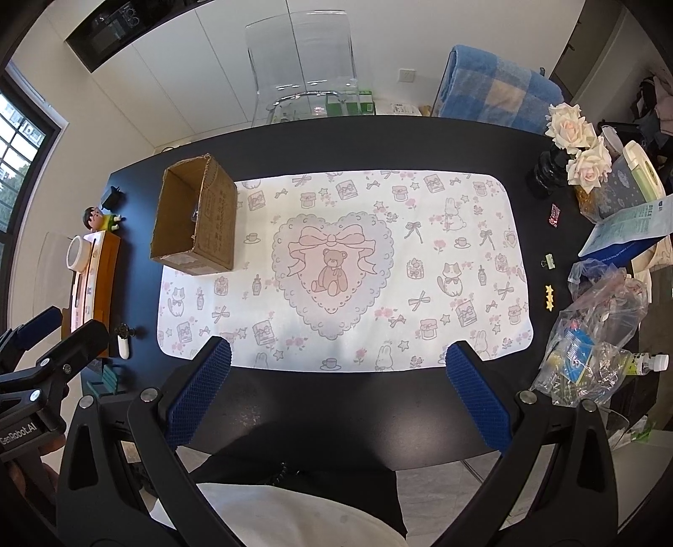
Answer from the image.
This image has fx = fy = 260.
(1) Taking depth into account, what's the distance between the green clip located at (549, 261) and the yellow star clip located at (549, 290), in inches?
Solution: ~2.6 inches
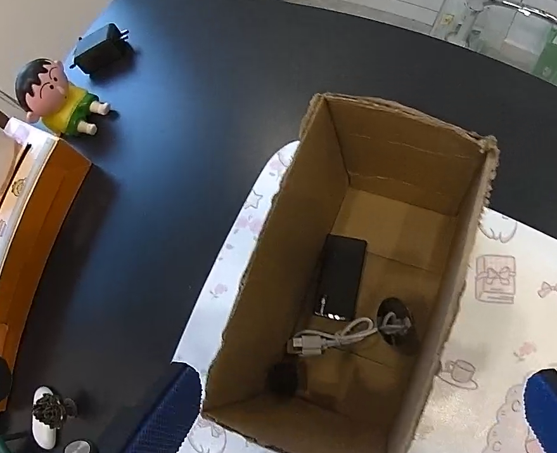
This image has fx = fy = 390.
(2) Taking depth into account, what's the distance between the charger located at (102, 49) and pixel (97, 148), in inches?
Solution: ~5.6 inches
